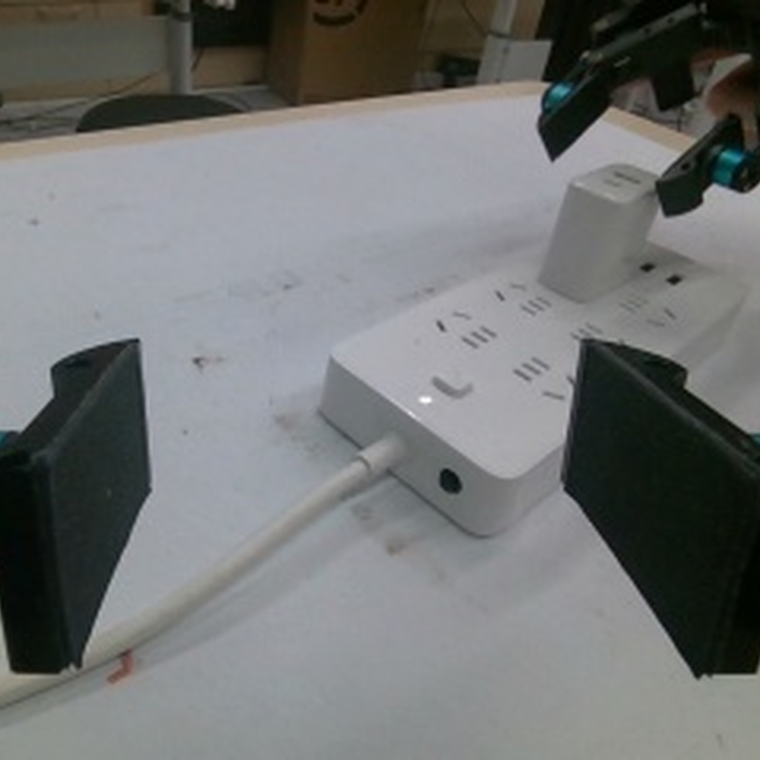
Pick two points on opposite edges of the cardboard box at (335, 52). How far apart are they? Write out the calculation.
True span ≈ 58.1 cm
Endpoints: (270, 52), (416, 52)
Span in pixels = 416 - 270 = 146 px
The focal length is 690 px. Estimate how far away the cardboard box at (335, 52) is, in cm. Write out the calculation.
Depth = focal length * true span / span in pixels = 690 * 58.1 / 146 = 274.6 cm
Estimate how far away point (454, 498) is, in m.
0.234
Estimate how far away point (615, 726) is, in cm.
18.9
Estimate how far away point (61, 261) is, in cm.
35.3
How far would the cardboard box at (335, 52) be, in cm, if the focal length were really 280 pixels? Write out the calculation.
Depth = focal length * true span / span in pixels = 280 * 58.1 / 146 = 111.4 cm
